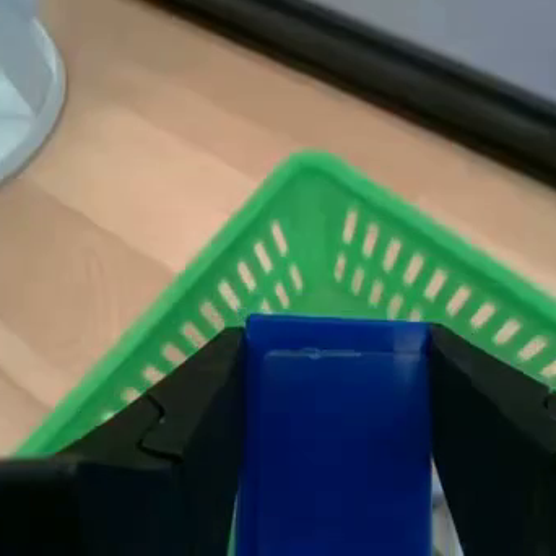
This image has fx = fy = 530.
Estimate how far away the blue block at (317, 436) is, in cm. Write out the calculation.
Real size ~ 3.1 cm
Endpoints: (245, 435), (429, 438)
Size in pixels = sqrt((429 - 245)**2 + (438 - 435)**2) = 184 px
Depth = focal length * real size / size in pixels = 530 * 3.1 / 184 = 8.9 cm
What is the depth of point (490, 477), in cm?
7.3
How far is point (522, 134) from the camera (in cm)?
18.6
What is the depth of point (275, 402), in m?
0.089
